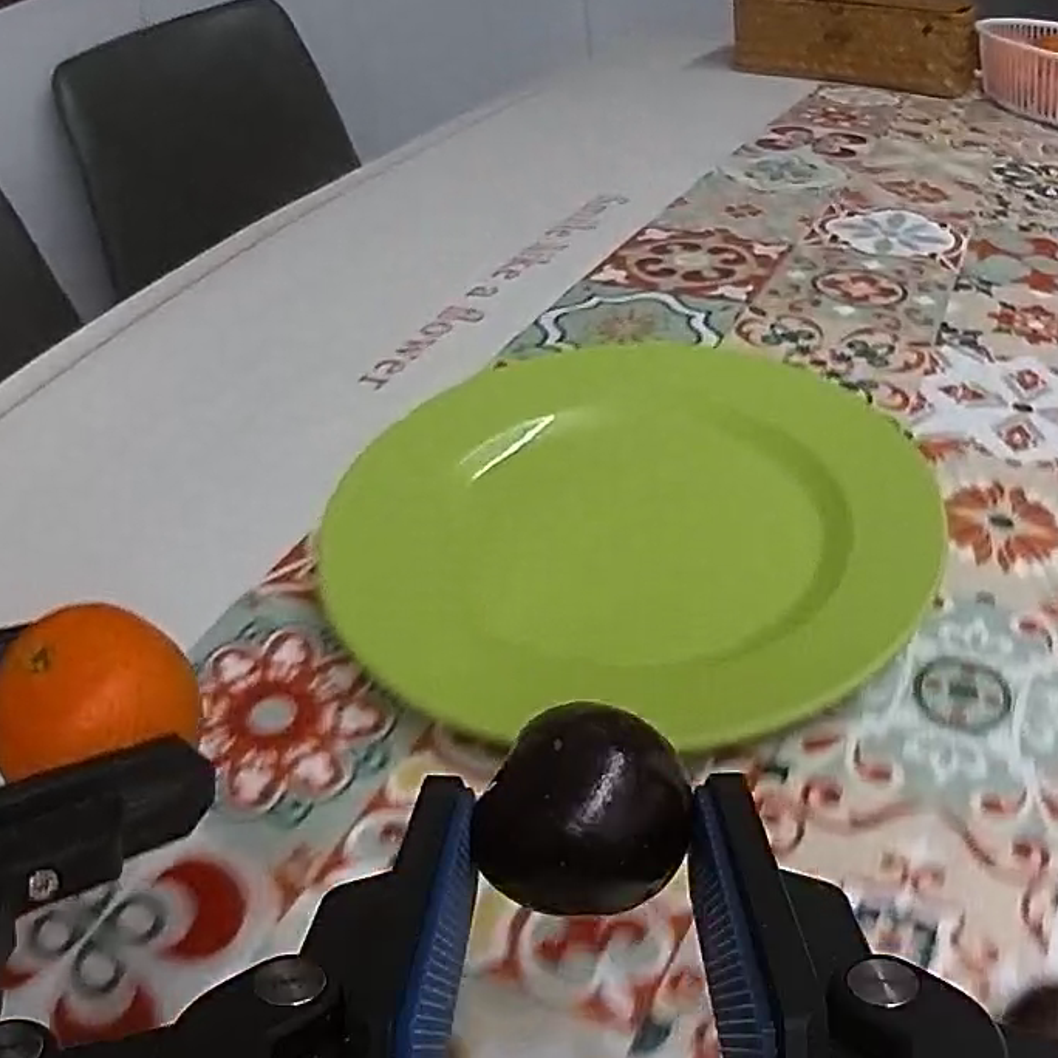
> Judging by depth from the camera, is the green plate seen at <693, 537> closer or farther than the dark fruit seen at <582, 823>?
farther
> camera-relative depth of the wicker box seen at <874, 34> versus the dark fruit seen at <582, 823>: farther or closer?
farther
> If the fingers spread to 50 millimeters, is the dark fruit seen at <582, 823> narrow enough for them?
yes
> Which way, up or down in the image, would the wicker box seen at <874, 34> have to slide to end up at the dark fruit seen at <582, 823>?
down
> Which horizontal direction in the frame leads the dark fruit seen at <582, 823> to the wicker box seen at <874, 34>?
right
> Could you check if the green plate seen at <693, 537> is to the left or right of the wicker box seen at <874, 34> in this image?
left
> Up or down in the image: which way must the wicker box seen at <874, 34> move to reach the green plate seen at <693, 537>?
down
